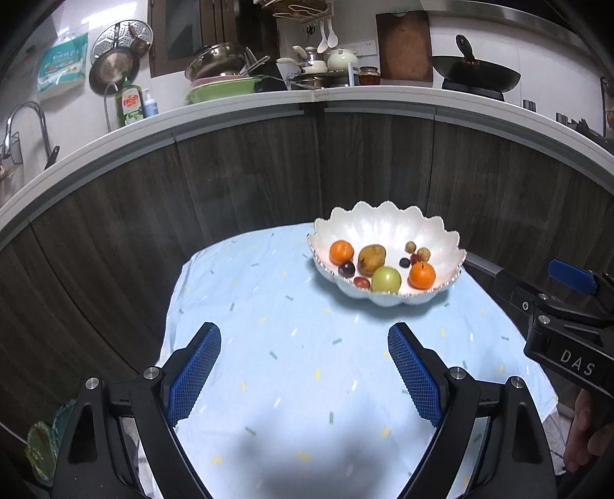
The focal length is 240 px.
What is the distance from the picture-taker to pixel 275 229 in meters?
0.575

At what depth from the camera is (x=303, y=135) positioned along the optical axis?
0.660 meters

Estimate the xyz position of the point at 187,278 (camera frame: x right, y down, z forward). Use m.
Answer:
(-0.238, 0.036, 0.441)

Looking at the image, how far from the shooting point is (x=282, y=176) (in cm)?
67.5

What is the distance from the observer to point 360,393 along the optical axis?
0.247 metres

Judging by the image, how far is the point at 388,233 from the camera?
487 millimetres

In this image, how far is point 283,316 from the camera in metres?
0.360

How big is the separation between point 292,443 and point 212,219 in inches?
20.92

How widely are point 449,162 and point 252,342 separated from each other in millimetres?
551

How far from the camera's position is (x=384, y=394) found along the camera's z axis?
9.44 inches

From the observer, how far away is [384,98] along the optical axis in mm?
449

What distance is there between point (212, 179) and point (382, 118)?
460 millimetres

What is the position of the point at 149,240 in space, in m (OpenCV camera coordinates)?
(-0.363, -0.048, 0.469)

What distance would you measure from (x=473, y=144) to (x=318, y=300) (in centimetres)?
47.1

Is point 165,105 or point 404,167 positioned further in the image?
point 165,105

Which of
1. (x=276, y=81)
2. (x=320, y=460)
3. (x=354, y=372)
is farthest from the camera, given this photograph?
(x=276, y=81)

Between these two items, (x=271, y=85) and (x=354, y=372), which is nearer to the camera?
(x=354, y=372)

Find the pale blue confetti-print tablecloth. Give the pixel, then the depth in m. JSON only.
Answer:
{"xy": [269, 345], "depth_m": 0.318}
